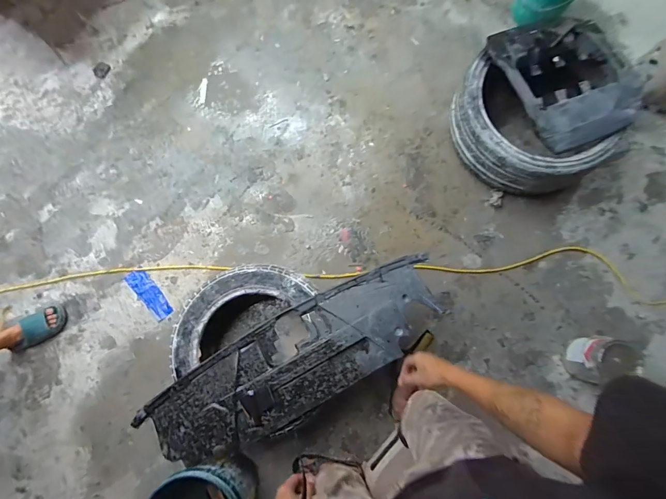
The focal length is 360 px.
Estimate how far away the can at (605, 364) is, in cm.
132.6
